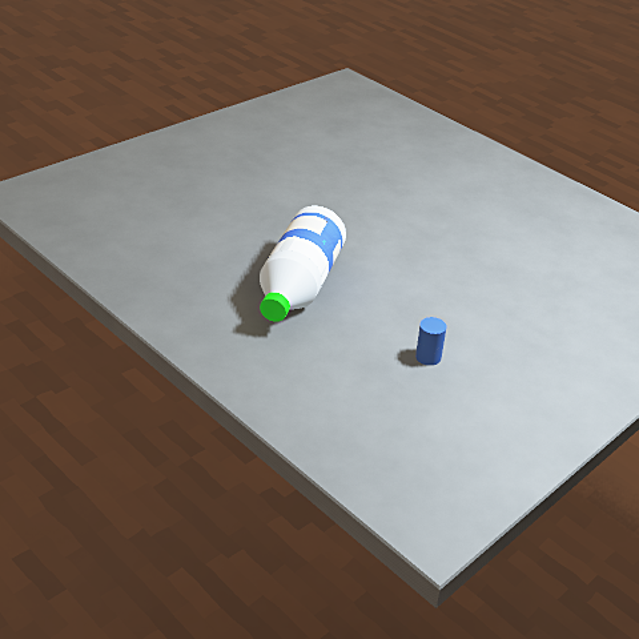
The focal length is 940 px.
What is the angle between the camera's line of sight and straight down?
52 degrees
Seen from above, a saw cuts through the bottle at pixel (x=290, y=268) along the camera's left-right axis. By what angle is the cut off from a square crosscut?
15 degrees
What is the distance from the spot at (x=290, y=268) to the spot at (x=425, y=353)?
17.5 centimetres
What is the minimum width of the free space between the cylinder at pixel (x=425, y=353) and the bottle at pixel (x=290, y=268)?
12.7 centimetres
